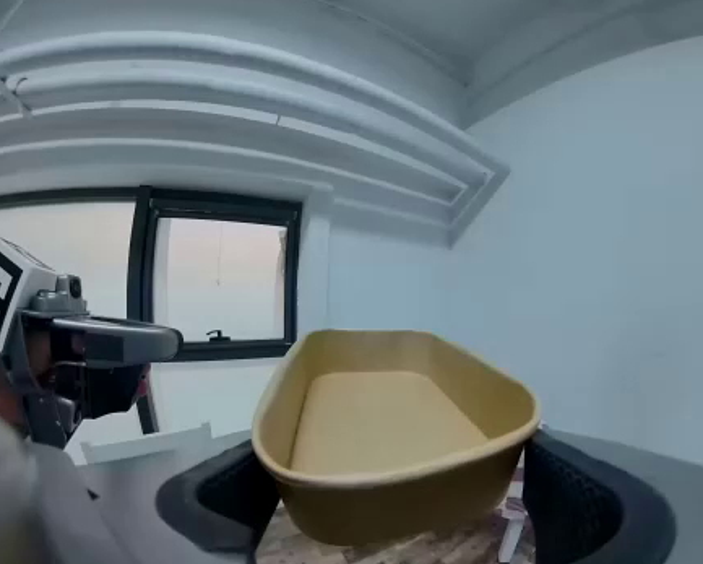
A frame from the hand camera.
**delta depth the point at 466,174 vs the container at 390,444, in feet?**
4.3 feet.

**I'd like the distance from the camera to the point at 411,299. (in feet)**
5.1 feet.

**How far does the camera sit from the point at 310,441, in feet?**
0.4 feet.

**Given the point at 599,181 and the point at 416,268, return the one closer to the camera.**
The point at 599,181.

**How far away does the point at 370,212 sit from the point where this was shot, in feet?**
4.9 feet.

